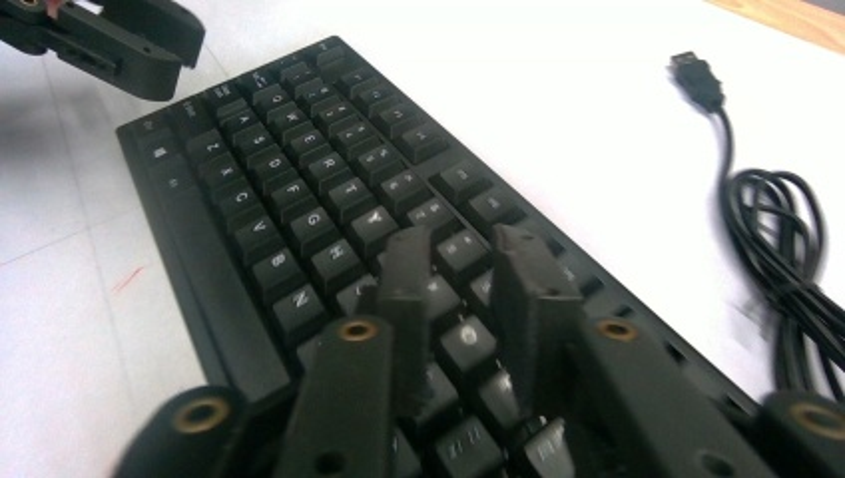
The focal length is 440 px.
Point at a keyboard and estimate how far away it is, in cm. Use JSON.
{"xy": [297, 162], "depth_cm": 18.6}
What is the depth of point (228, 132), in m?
0.201
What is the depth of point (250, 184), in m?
0.186
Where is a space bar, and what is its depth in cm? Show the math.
Location: (250, 359)
Endpoints: (201, 307), (242, 287)
Apparent size = √((242 − 201)² + (307 − 287)²) = 46 px
True size ≈ 1.5 cm
Depth = focal length × true size ÷ apparent size = 440 × 1.5 ÷ 46 = 14.3 cm
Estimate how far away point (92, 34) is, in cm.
18.6
